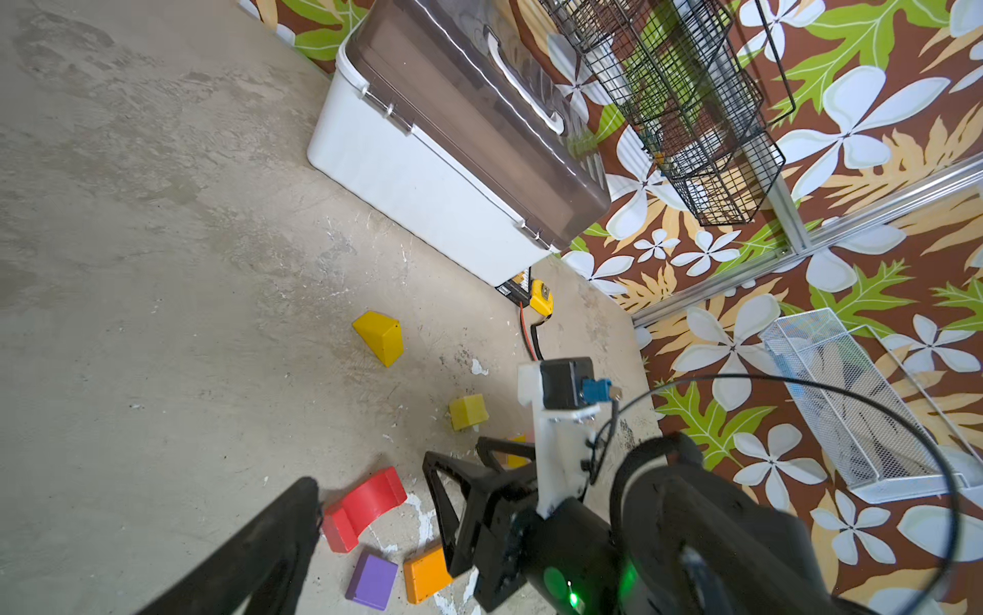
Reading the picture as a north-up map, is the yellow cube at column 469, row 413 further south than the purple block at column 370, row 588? no
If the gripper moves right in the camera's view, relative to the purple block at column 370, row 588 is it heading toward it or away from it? away from it
